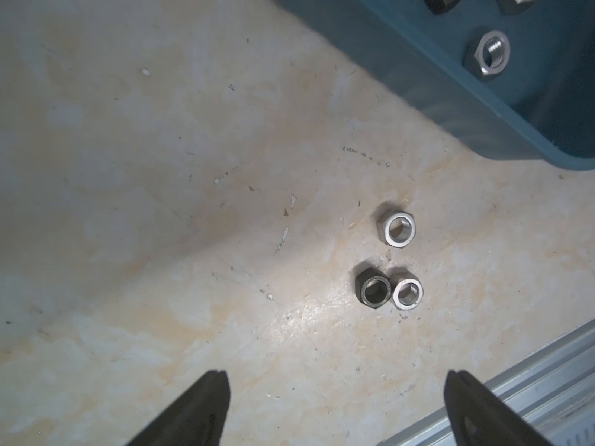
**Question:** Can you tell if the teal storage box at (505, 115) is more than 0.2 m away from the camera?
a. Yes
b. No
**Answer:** b

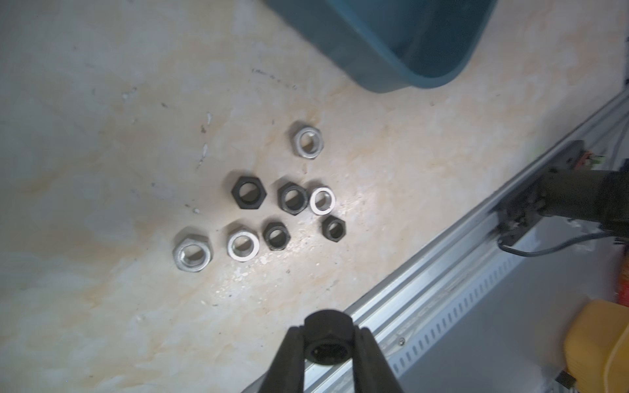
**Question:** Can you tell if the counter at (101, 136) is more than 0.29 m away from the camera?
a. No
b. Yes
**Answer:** a

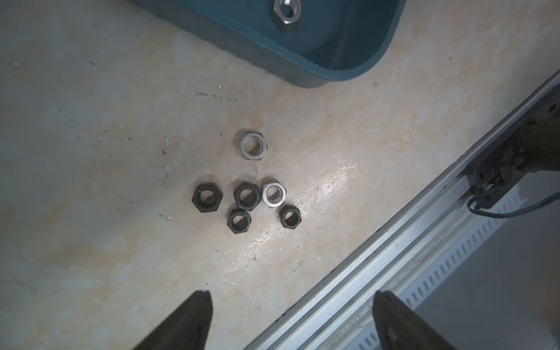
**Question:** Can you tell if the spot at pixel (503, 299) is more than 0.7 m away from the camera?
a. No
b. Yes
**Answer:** a

